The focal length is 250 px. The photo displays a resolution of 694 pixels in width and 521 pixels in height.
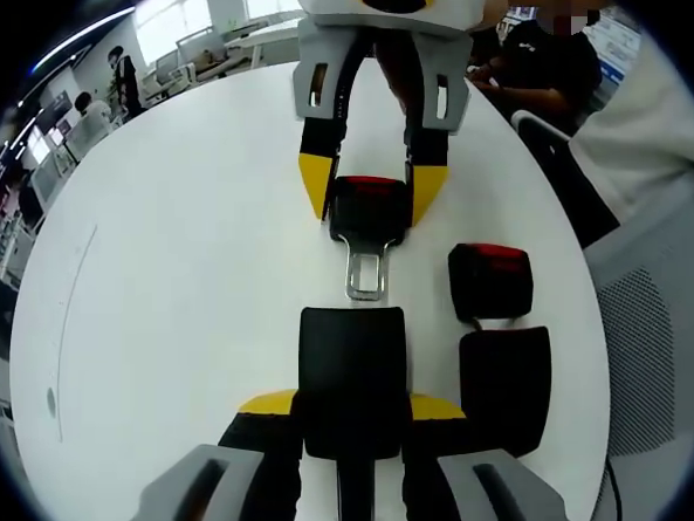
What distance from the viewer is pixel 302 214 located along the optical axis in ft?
0.581

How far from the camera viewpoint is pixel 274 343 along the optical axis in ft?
0.438

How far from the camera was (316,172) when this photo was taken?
0.143 meters

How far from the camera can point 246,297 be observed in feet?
0.483

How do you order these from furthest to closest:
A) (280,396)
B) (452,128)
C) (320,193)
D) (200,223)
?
(200,223), (320,193), (452,128), (280,396)

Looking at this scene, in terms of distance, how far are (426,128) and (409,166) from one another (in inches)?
1.08

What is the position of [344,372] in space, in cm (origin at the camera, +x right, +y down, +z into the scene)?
(-0.1, 4.6, 9.5)

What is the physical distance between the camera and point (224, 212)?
0.598ft

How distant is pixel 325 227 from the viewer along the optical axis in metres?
0.171

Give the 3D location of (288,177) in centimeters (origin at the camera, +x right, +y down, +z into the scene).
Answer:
(-5.0, -7.1, 19.8)

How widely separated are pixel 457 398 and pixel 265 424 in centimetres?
10.5

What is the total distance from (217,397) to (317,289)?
93 millimetres

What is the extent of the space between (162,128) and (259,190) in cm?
32.7

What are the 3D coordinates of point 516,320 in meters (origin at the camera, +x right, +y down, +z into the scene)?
(0.115, 0.039, 0.135)

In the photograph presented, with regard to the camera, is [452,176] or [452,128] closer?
[452,128]

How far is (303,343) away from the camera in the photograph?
0.333 ft

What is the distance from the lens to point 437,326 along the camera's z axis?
0.137m

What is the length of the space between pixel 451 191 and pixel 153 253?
10.25 inches

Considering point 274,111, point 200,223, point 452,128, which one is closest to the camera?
point 452,128

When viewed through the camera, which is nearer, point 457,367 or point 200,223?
point 457,367

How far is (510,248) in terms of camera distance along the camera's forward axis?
123mm

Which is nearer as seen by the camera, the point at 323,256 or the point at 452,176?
the point at 323,256

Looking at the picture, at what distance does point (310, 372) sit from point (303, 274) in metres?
0.071
